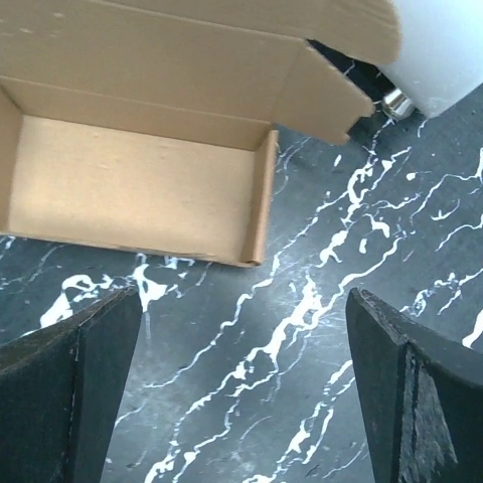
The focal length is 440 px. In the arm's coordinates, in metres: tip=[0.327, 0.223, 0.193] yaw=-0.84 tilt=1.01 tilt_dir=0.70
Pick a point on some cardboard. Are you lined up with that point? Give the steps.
Cardboard: at (142, 91)
Where the gripper would land if lowered straight down: (240, 302)
Error right in the image ~ -0.057 m
Error up in the image ~ 0.124 m
Image right, in the arm's axes = (cos(yaw), sin(yaw)) = (cos(-0.84), sin(-0.84)) = (0.667, -0.745)
Image up, in the arm's axes = (-sin(yaw), cos(yaw)) = (0.745, 0.667)
Move = error right * image right + error up * image up = -0.057 * (0.667, -0.745) + 0.124 * (0.745, 0.667) = (0.054, 0.125) m
New position = tip + move = (0.327, 0.223) + (0.054, 0.125) = (0.381, 0.348) m
Distance to move = sqrt(0.054**2 + 0.125**2) = 0.136 m
Lined up (within 0.02 m)? 0.136 >= 0.02, so no
